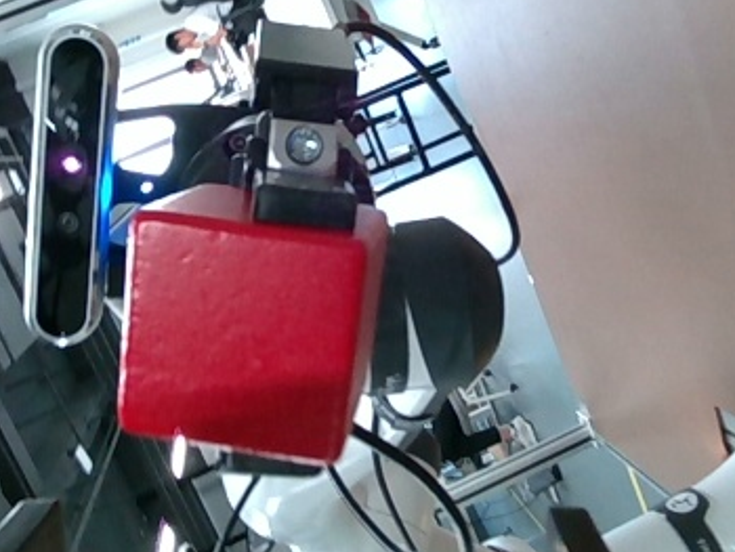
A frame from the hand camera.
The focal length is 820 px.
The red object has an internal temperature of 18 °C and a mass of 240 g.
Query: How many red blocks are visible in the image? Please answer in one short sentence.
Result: There is one red block visible.
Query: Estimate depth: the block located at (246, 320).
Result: ~202 millimeters
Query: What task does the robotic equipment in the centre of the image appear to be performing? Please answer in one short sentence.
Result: It appears to be gripping and holding a red block.
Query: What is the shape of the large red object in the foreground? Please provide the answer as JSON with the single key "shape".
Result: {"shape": "cube"}
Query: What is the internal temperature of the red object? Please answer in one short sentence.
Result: The internal temperature of the red object is 18 °C.
